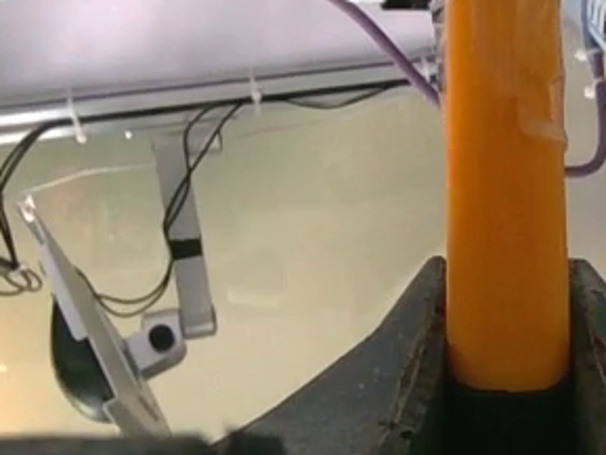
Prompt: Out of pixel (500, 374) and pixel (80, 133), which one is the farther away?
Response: pixel (80, 133)

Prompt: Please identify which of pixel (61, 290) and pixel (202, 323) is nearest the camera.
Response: pixel (61, 290)

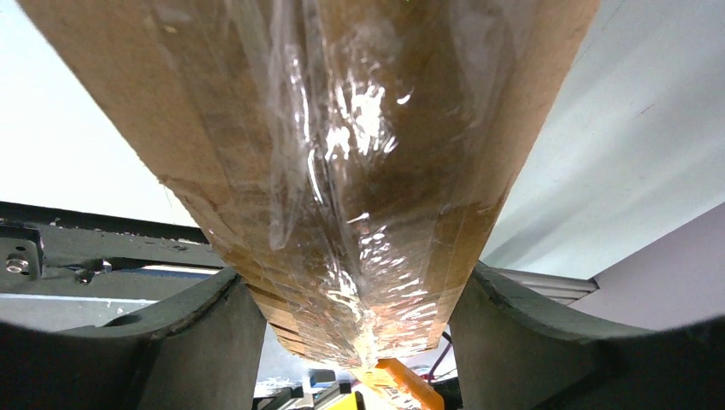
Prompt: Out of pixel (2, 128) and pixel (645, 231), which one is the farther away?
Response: pixel (645, 231)

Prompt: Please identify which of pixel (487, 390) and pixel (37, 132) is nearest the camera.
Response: pixel (487, 390)

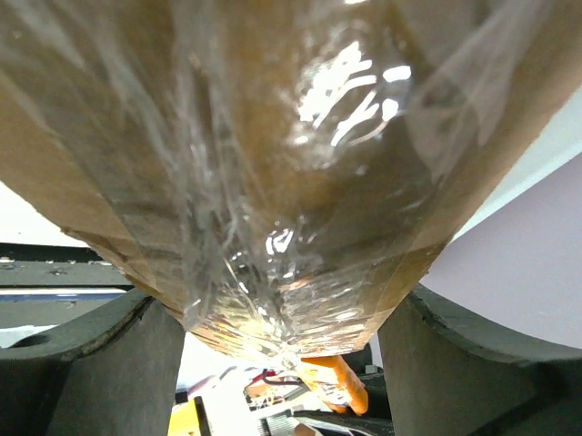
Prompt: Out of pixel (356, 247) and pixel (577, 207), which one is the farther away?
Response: pixel (577, 207)

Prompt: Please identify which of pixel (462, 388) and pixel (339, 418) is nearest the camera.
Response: pixel (462, 388)

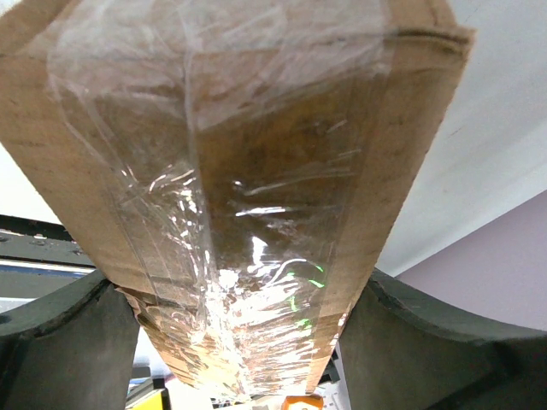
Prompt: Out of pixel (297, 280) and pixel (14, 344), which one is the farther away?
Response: pixel (297, 280)

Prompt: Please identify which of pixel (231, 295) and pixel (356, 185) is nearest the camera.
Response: pixel (356, 185)

